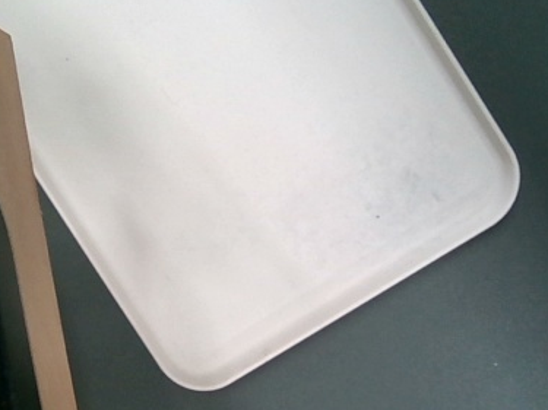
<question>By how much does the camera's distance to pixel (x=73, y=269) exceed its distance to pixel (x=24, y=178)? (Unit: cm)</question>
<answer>14.0 centimeters</answer>
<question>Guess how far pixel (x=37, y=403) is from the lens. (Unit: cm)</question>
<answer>12.3 centimeters</answer>
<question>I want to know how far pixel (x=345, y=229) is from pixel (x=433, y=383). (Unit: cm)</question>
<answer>12.1 centimeters</answer>
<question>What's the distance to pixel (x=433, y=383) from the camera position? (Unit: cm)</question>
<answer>38.0 centimeters</answer>
